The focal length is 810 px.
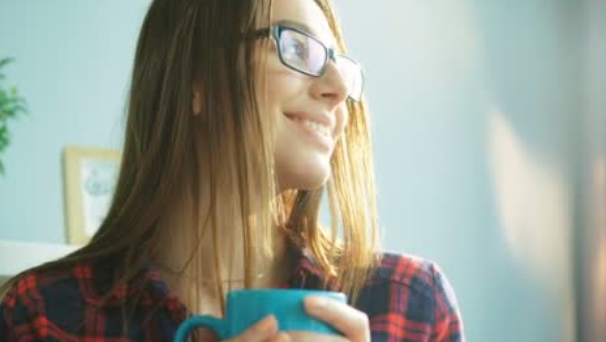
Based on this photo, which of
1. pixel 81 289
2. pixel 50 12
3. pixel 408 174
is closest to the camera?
pixel 81 289

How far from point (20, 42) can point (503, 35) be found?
1.50 metres

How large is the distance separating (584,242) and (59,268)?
1.83 m

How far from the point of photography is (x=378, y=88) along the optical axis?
85.7 inches

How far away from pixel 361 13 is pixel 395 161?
406mm

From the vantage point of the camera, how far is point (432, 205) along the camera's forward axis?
2236 millimetres

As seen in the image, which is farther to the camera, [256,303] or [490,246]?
[490,246]

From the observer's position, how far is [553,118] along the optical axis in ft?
8.37

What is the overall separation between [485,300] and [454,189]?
12.9 inches

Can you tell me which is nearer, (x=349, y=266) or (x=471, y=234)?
(x=349, y=266)

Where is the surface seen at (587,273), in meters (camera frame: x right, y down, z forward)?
(0.82, 0.30, 2.38)

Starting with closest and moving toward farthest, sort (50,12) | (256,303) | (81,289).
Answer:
(256,303), (81,289), (50,12)

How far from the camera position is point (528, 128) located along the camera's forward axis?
8.22 ft

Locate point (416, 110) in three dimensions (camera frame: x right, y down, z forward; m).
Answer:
(0.31, -0.17, 2.25)

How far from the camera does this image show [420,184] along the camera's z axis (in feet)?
7.29

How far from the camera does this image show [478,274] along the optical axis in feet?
7.56

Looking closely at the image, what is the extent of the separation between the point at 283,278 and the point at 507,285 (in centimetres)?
152

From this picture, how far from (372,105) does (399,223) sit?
324 mm

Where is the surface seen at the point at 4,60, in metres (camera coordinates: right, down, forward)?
(-0.53, -0.19, 1.40)

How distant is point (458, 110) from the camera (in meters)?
2.34

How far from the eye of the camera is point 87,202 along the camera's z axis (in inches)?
58.8

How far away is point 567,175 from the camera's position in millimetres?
2541
